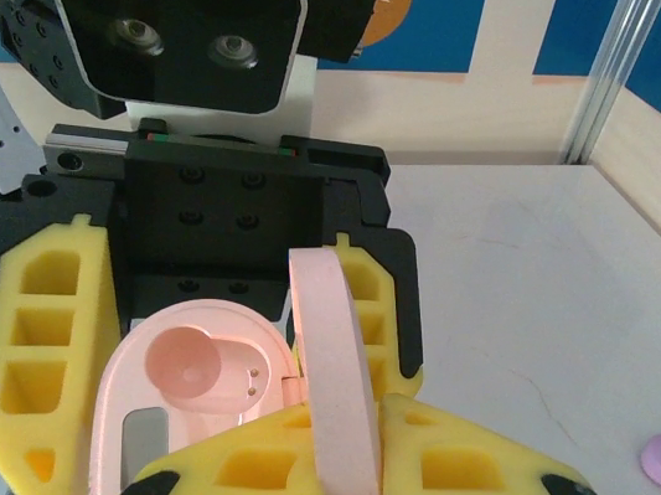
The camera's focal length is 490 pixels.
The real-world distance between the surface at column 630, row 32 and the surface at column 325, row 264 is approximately 833 mm.
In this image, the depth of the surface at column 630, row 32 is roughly 703 mm.
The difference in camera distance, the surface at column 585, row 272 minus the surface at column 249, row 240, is 446 mm.
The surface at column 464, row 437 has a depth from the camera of 72 mm.
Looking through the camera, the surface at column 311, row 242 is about 142 mm away.
